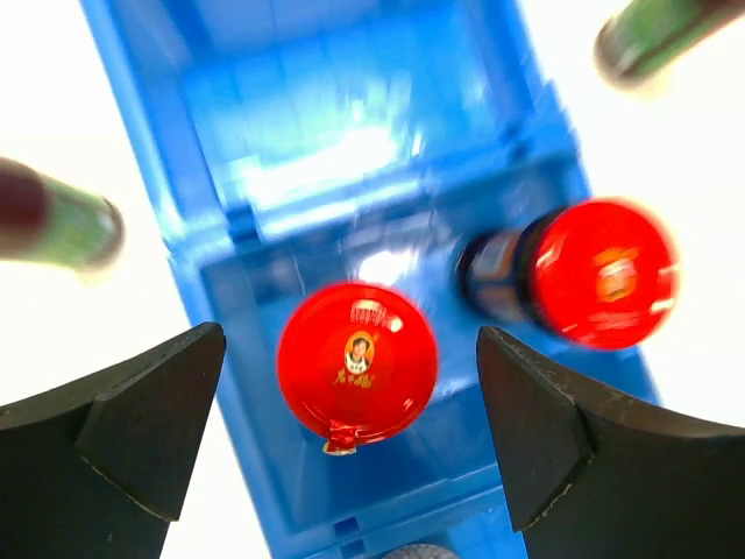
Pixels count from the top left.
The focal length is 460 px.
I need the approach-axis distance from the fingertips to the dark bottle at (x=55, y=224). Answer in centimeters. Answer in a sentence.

The fingertips would draw even with the dark bottle at (x=55, y=224) after a forward move of 8.5 centimeters.

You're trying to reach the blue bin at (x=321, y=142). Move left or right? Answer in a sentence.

Relative to the end effector, the blue bin falls on the left.

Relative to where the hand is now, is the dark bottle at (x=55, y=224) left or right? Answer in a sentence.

To center on the dark bottle at (x=55, y=224), the arm must translate left.

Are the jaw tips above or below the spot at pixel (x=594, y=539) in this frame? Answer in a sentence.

In the frame, the jaw tips are above the spot at pixel (x=594, y=539).

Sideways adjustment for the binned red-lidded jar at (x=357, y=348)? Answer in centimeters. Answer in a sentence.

The off-center distance of the binned red-lidded jar at (x=357, y=348) from the gripper centerline is 0.3 centimeters right.

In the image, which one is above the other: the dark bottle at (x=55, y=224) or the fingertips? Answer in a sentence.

In the image, the dark bottle at (x=55, y=224) is above the fingertips.

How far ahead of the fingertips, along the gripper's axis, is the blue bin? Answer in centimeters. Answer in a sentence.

For the fingertips to be even with the blue bin, the arm must advance 20.0 centimeters.

